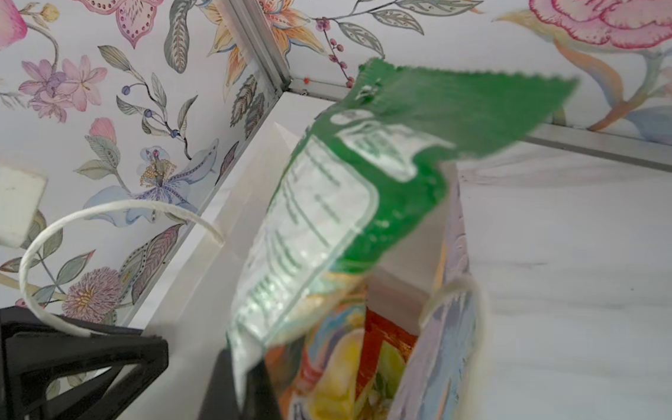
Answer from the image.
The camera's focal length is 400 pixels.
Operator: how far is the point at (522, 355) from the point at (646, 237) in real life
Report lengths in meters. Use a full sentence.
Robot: The segment joining the point at (646, 237) and the point at (522, 355) has a length of 0.149 meters.
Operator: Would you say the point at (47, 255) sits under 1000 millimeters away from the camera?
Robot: yes
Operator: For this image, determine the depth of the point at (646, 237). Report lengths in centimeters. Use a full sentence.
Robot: Measured from the camera, the point at (646, 237) is 43.8 centimeters away.
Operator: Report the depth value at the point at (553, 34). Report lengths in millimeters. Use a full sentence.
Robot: The camera is separated from the point at (553, 34) by 442 millimeters.
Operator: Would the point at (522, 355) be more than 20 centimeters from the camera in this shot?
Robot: yes
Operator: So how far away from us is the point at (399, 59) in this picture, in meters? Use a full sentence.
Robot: Measured from the camera, the point at (399, 59) is 0.553 meters away.
